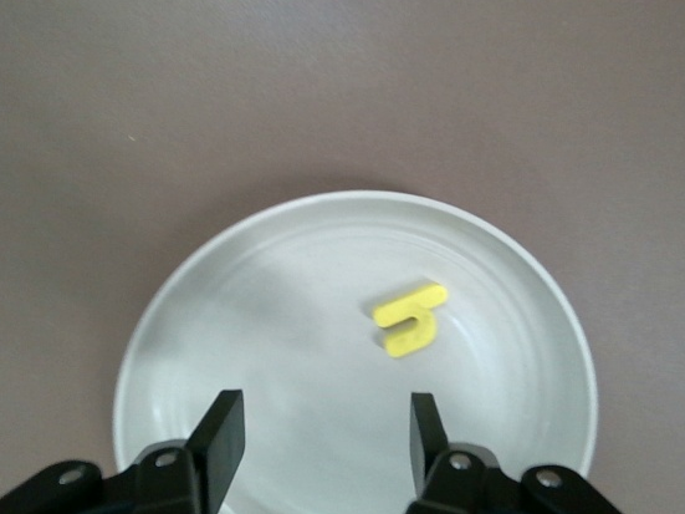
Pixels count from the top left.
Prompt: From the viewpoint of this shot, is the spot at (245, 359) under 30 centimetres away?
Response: yep

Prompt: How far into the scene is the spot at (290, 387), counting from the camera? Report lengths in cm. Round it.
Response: 22 centimetres

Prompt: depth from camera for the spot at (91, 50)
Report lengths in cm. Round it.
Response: 20 centimetres

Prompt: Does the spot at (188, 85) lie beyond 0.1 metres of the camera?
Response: yep

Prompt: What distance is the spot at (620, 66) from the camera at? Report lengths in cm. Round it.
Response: 20 centimetres

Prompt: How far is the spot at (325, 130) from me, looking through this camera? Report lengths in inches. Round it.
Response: 8 inches

